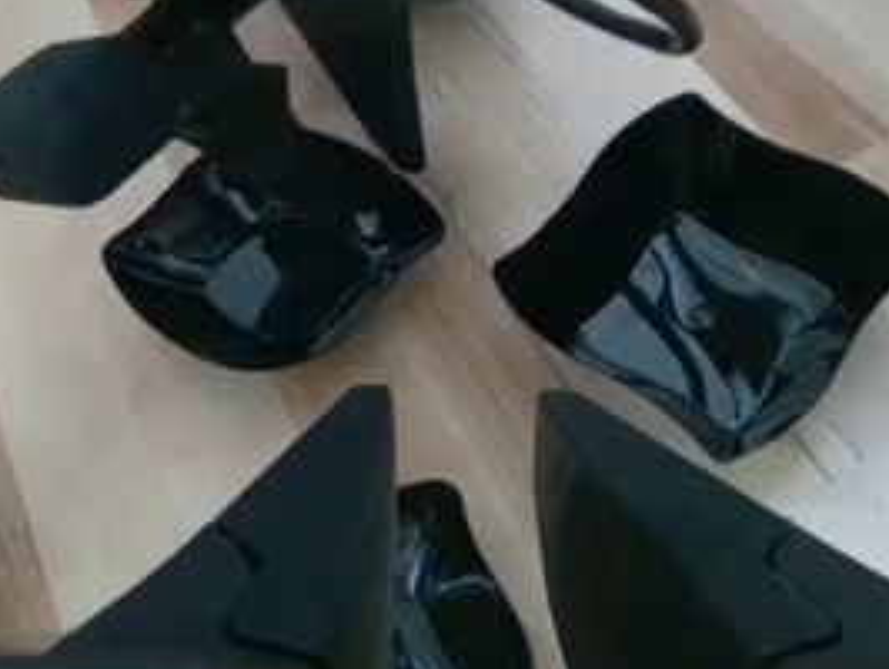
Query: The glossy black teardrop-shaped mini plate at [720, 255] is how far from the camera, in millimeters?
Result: Approximately 313 millimeters.
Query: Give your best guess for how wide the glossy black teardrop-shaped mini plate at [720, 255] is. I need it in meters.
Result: Approximately 0.083 meters.
